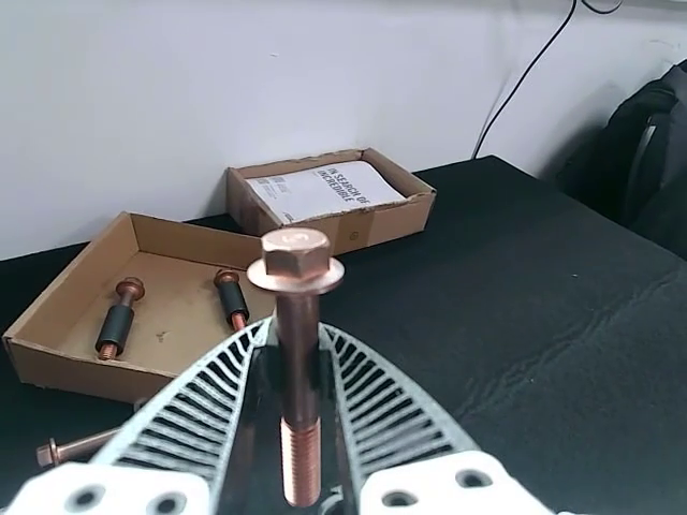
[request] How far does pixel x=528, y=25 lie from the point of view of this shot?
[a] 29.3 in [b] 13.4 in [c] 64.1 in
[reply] a
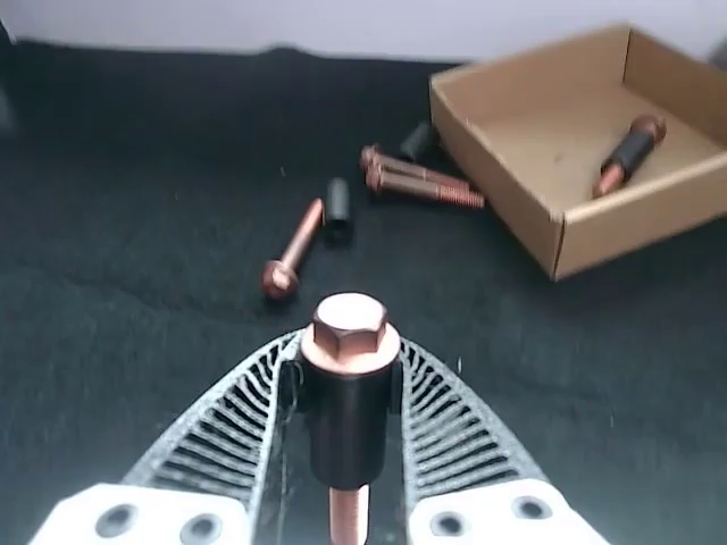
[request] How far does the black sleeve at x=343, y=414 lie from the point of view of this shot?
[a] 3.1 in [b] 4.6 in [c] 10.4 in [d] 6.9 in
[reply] b
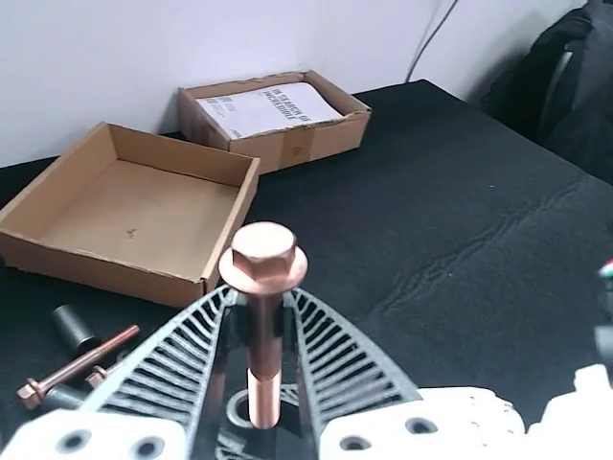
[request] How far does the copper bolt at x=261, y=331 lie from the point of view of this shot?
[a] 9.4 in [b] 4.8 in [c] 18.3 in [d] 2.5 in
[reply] b
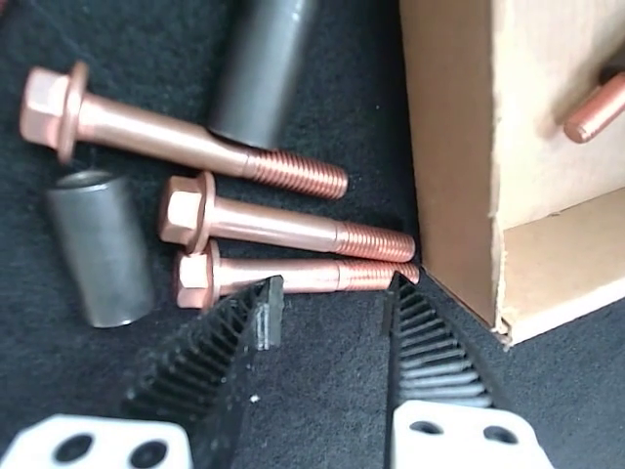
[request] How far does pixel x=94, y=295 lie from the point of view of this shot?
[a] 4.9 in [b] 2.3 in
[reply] a
